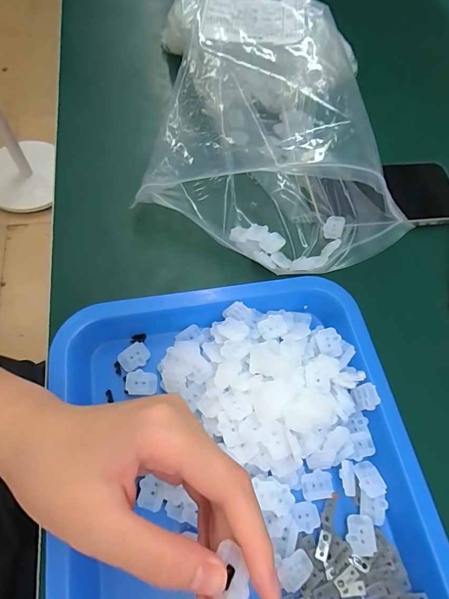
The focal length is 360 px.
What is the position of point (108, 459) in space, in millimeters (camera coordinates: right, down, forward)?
(-49, 67, 154)

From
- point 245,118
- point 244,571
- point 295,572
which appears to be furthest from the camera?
point 245,118

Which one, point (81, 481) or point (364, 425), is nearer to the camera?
point (81, 481)

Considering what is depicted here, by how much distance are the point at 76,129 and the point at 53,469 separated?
341 mm

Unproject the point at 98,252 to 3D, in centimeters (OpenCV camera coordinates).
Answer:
(-10.8, -4.1, 31.0)

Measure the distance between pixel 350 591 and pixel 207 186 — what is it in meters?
0.310

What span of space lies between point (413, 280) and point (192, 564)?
0.897ft

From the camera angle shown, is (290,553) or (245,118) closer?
(290,553)

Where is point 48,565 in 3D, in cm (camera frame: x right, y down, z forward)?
(-10.7, 16.0, 22.2)

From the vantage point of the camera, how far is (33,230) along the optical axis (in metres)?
1.067

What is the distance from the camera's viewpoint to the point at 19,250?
104.4 centimetres

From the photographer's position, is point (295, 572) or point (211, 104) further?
point (211, 104)

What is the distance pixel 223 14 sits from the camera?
335 mm

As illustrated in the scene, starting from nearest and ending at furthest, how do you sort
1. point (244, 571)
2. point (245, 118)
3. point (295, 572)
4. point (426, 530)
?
point (244, 571), point (295, 572), point (426, 530), point (245, 118)

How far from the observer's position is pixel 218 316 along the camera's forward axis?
0.916 ft

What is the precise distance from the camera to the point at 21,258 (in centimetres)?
102.2

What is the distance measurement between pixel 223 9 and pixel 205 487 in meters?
0.398

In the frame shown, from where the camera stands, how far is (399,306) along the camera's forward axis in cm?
30.8

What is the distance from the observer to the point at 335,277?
29.6 centimetres

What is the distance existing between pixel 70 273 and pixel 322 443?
0.236 meters

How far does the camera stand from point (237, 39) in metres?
0.325

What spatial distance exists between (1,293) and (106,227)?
0.844 meters

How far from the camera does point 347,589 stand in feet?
0.723
